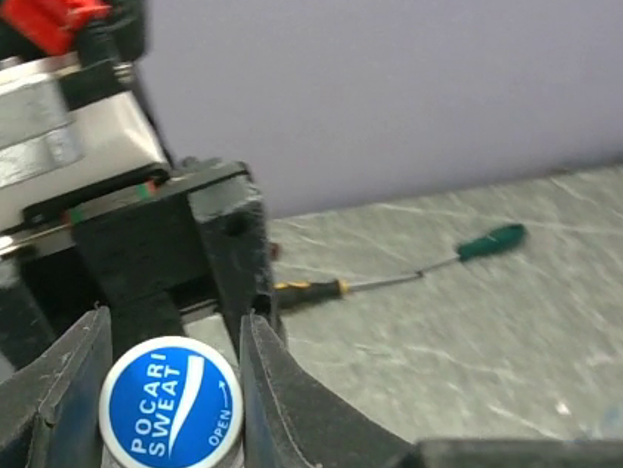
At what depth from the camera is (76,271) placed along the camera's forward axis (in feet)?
0.710

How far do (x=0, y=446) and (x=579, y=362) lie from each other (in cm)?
73.2

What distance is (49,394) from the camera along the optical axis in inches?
3.52

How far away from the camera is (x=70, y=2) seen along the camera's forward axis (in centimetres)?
15.3

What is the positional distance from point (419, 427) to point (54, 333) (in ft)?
1.718

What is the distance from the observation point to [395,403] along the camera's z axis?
68.6cm

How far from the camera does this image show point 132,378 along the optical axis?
0.123m

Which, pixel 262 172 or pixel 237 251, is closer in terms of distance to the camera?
pixel 237 251

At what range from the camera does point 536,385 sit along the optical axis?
27.64 inches

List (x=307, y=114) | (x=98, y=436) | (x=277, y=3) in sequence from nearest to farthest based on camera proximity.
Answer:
(x=98, y=436), (x=277, y=3), (x=307, y=114)

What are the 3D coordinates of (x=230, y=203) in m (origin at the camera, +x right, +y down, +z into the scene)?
(-0.025, -0.009, 0.197)

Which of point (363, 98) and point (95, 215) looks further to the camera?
point (363, 98)

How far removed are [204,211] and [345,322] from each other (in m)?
0.574

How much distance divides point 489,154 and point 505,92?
0.310ft

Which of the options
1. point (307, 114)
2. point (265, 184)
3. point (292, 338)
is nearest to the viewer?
point (292, 338)

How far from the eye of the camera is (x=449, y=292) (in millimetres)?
786

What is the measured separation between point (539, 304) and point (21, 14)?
28.11 inches

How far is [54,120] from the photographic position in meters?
0.148

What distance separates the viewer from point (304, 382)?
0.101 m

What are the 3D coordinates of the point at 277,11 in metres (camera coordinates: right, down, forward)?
(-0.038, -0.237, 0.693)

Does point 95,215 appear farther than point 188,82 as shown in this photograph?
No

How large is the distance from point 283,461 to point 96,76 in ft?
0.386

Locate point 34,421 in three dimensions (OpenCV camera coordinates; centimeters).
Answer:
(-3.6, 2.5, 7.9)
